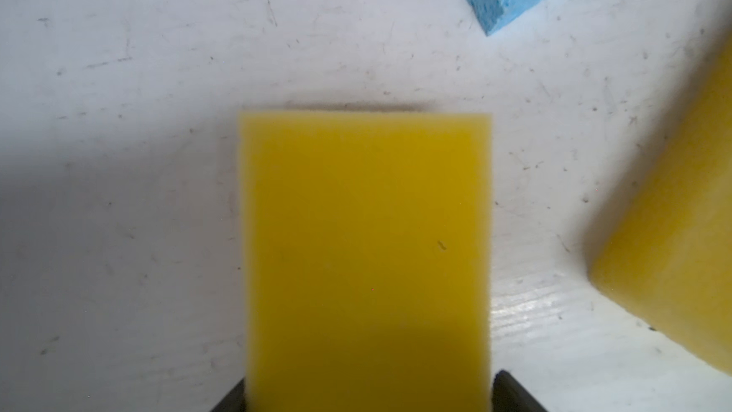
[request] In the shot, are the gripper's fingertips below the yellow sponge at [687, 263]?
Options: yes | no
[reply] yes
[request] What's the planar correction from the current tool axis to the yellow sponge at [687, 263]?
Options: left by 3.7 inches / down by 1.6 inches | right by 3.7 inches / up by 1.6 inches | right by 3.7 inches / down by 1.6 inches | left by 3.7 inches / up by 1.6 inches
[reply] right by 3.7 inches / up by 1.6 inches
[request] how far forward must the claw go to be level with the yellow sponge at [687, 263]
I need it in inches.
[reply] 0.3 inches
